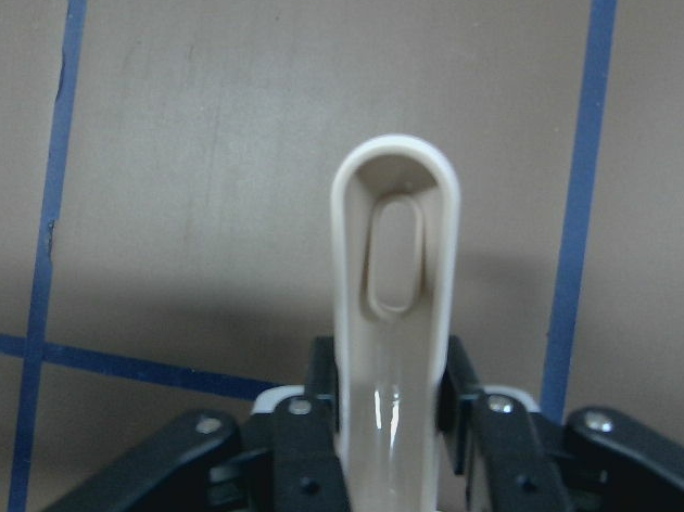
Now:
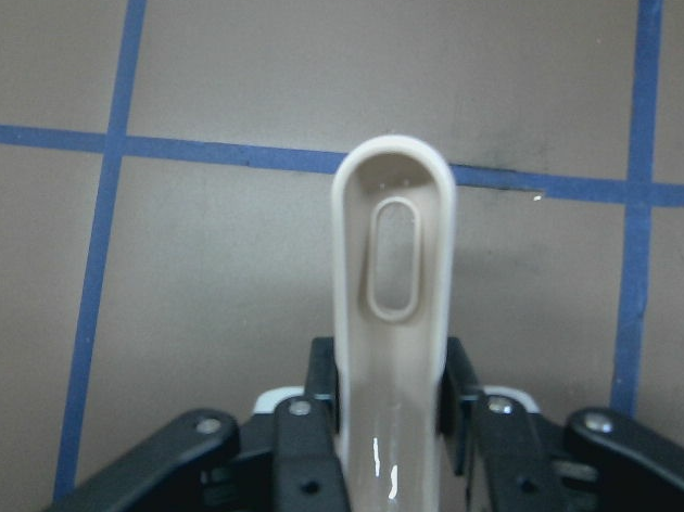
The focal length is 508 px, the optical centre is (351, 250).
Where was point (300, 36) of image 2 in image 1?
out of view
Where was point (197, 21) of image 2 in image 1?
out of view
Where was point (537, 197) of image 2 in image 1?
out of view
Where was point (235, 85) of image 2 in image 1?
out of view
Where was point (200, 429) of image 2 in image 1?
on the gripper
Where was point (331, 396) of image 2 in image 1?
on the gripper
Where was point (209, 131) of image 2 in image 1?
out of view
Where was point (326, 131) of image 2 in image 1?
out of view
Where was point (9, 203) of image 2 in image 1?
out of view
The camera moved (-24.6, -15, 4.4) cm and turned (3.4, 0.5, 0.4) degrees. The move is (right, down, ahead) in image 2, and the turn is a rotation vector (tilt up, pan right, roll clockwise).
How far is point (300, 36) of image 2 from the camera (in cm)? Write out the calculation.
In image 1: out of view, so can't triangulate
Estimated depth ~ 23.6 cm
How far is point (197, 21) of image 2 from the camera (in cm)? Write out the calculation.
In image 1: out of view, so can't triangulate
Estimated depth ~ 24.4 cm
